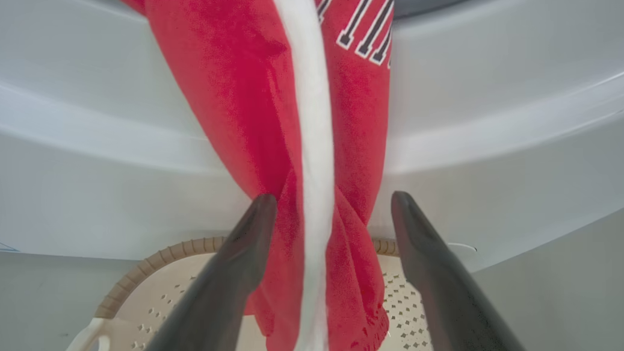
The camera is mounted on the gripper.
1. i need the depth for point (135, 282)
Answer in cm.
Roughly 22.7 centimetres.
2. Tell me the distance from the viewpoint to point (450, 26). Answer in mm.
Roughly 122 millimetres.
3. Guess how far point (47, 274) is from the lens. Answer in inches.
Roughly 12.8 inches.
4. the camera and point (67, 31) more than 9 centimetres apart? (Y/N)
Y.
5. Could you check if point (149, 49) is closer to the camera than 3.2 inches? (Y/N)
N.
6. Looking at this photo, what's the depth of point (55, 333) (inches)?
Roughly 11.8 inches.
